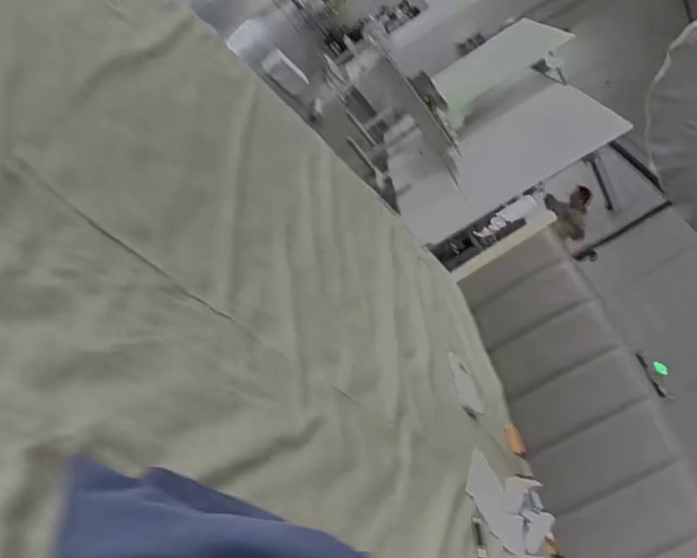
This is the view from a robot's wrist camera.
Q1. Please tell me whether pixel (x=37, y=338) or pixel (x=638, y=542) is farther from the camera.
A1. pixel (x=638, y=542)

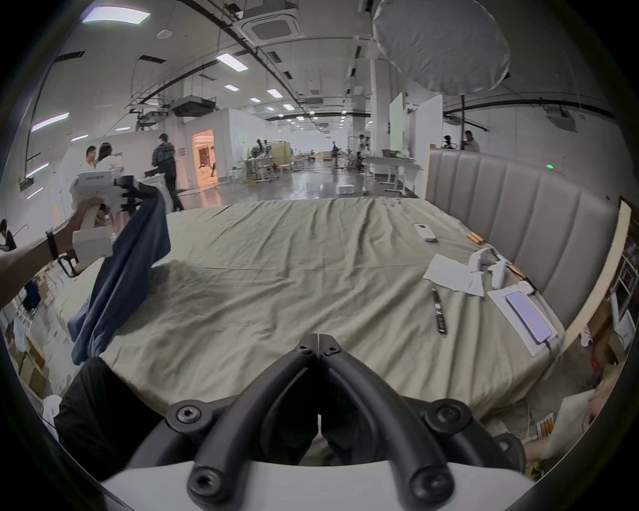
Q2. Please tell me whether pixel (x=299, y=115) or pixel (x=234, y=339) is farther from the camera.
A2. pixel (x=299, y=115)

